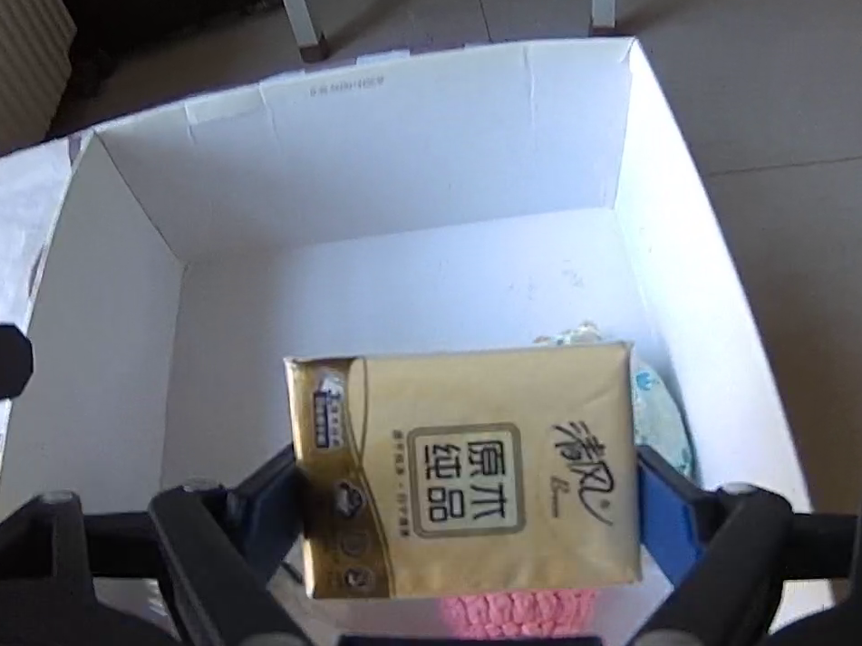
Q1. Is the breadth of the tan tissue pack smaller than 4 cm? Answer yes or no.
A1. no

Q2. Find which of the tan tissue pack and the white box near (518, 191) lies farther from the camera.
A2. the white box

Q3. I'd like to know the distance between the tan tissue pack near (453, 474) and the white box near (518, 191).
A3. 25.3 cm

